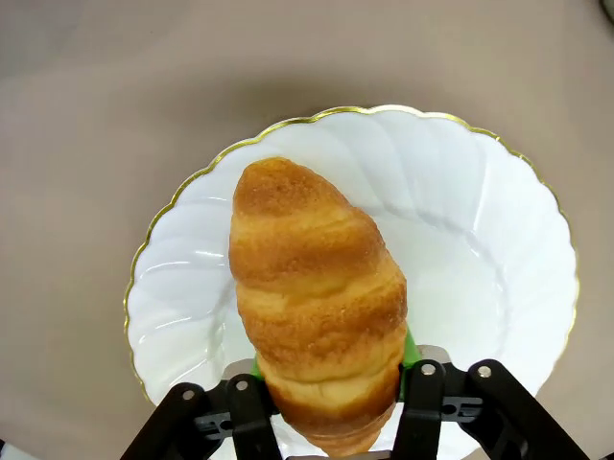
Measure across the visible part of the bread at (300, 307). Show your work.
True size ≈ 5.3 cm
Opposite edges: (241, 318), (406, 289)
Size in pixels = √((406 - 241)² + (318 - 289)²) = 168 px
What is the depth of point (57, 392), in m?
0.175
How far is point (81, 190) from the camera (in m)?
0.131
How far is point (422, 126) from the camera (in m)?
0.112
